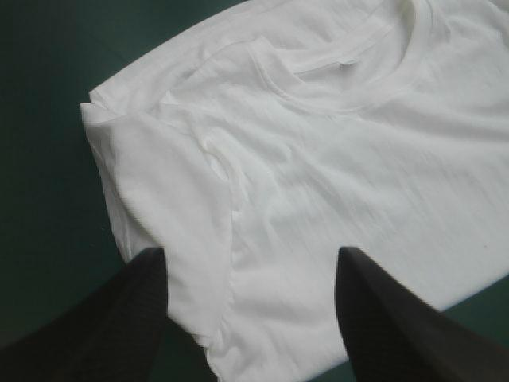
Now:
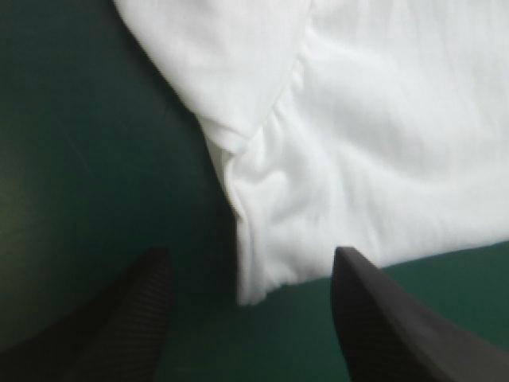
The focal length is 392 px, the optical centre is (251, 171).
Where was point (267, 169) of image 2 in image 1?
[226, 348]
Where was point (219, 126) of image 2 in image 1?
[199, 336]
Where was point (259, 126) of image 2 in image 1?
[217, 329]
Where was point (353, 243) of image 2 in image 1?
[285, 373]
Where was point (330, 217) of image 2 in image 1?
[268, 362]
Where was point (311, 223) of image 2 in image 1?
[259, 369]
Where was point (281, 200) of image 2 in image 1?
[238, 362]
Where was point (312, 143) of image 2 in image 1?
[247, 326]
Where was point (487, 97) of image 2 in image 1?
hidden
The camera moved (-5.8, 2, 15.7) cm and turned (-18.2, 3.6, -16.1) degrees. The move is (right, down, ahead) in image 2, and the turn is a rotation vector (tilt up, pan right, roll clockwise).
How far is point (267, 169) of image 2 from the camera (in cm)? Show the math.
In image 1: (226, 348)
Lens distortion: small
Without the rotation = (226, 348) rotated by (18.2, -3.6, 16.1) degrees = (176, 199)
Shift in x = 176 − 267 = -91 px
Pixels from centre = 176 − 251 = -75 px
Depth = (focal length × move right − pixels from centre × move ahead) ÷ shift = (392 × (-5.8) − (-75) × 15.7) ÷ (-91) = (-2273.6 − (-1177.5)) ÷ (-91) = -1096.1 ÷ (-91) = 12.0 cm
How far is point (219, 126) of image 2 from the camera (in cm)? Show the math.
In image 1: (199, 336)
Lens distortion: small
Without the rotation = (199, 336) rotated by (18.2, -3.6, 16.1) degrees = (154, 183)
Shift in x = 154 − 219 = -65 px
Pixels from centre = 154 − 251 = -97 px
Depth = (focal length × move right − pixels from centre × move ahead) ÷ shift = (392 × (-5.8) − (-97) × 15.7) ÷ (-65) = (-2273.6 − (-1522.9)) ÷ (-65) = -750.7 ÷ (-65) = 11.5 cm
